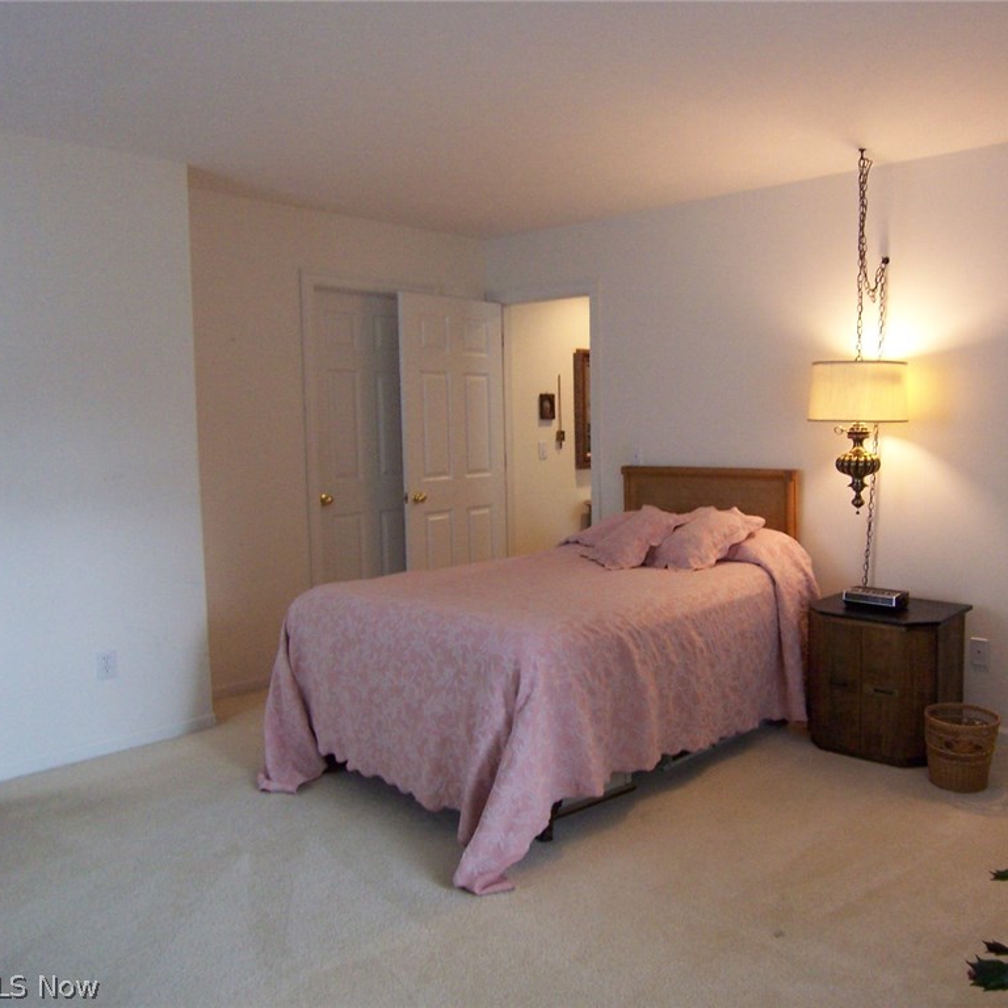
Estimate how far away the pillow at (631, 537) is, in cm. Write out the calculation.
Endpoints: (588, 558), (683, 516)
True span ≈ 50.2 cm
Span in the image = √((683 - 588)² + (558 - 516)²) = 104 px
Focal length ≈ 890 px
Distance from the camera = focal length × true span / span in the image = 890 × 50.2 / 104 = 429.6 cm
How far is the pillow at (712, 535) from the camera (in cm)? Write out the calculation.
Endpoints: (646, 564), (764, 521)
True span ≈ 58.0 cm
Span in the image = √((764 - 646)² + (564 - 521)²) = 126 px
Distance from the camera = focal length × true span / span in the image = 890 × 58.0 / 126 = 409.7 cm
